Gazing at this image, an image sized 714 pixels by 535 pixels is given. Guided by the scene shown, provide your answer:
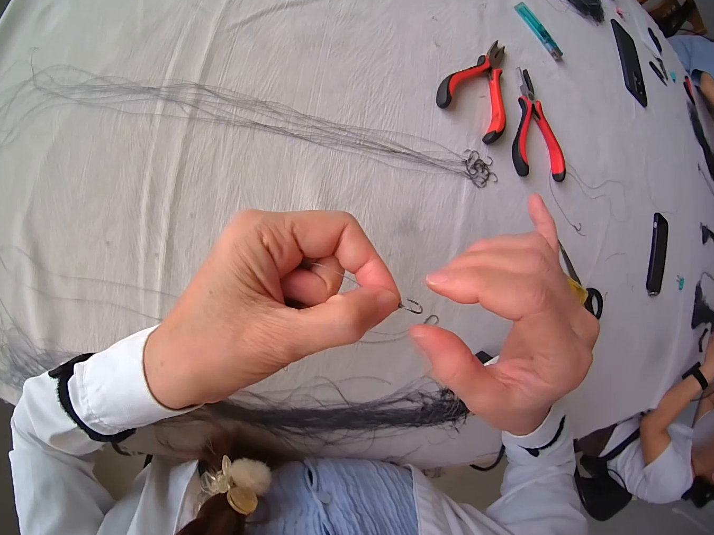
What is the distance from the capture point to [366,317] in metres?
0.118

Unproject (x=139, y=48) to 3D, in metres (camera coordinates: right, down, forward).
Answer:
(-0.177, -0.185, 0.178)

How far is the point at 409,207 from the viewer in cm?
25.5

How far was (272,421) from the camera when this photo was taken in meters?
0.246

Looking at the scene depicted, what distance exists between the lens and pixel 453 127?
0.256 m

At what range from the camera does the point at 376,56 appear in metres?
0.232

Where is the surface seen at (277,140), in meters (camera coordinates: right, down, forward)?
(-0.058, -0.094, 0.221)

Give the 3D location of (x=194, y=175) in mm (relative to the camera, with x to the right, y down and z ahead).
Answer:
(-118, -68, 210)

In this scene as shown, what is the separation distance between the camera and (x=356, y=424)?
26.4cm

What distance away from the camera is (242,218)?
12.0 centimetres

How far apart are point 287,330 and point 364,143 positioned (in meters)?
0.177

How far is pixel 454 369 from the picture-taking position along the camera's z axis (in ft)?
0.406

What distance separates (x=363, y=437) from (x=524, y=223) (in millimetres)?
253

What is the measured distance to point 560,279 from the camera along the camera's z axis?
0.391 ft

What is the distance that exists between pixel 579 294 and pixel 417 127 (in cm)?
26.0

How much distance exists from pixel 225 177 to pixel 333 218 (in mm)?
130

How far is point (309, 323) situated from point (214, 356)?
0.120 feet
